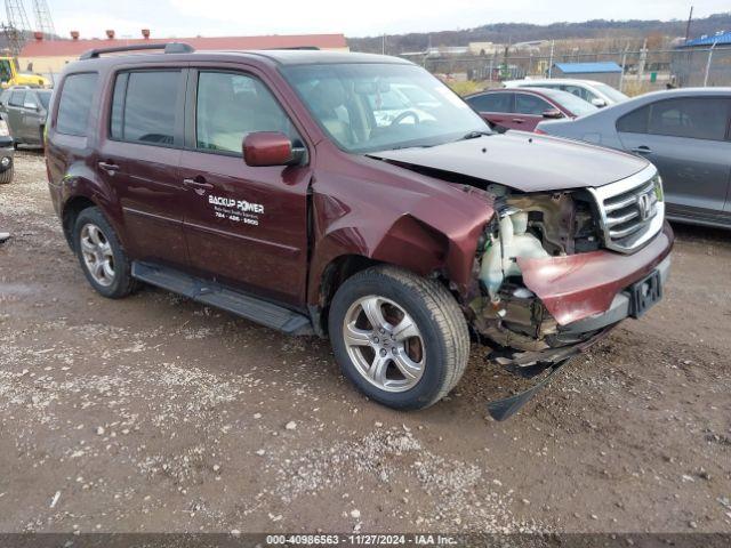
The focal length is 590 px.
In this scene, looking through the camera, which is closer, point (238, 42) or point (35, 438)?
point (35, 438)

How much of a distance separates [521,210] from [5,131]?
19278mm

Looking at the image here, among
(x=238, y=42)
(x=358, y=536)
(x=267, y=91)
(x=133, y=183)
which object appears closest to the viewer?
(x=358, y=536)

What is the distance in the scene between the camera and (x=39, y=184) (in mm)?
10594

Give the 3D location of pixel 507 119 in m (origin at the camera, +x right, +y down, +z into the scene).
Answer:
(2.33, -2.54, 9.71)

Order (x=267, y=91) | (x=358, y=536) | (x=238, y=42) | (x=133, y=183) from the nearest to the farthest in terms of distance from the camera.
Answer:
1. (x=358, y=536)
2. (x=267, y=91)
3. (x=133, y=183)
4. (x=238, y=42)

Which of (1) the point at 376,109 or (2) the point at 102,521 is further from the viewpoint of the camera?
(1) the point at 376,109

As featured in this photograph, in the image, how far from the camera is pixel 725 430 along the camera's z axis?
10.2 ft

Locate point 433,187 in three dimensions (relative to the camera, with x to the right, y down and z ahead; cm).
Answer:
(33, -42, 291)

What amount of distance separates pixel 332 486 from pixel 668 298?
136 inches

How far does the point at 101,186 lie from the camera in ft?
15.3

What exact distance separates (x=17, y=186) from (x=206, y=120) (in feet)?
26.8

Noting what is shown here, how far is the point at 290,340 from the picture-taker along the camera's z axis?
14.1ft

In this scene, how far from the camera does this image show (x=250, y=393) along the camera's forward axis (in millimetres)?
3582

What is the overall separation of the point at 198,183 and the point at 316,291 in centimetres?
113

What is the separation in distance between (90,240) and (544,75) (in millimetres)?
27681

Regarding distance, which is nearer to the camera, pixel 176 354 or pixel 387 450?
pixel 387 450

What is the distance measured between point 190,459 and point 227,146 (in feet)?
6.24

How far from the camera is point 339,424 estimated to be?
3.25 meters

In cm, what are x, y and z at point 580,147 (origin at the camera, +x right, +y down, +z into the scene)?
(137, -80, 377)

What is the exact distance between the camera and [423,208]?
285cm

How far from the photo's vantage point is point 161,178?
4.11 metres

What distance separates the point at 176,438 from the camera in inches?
124
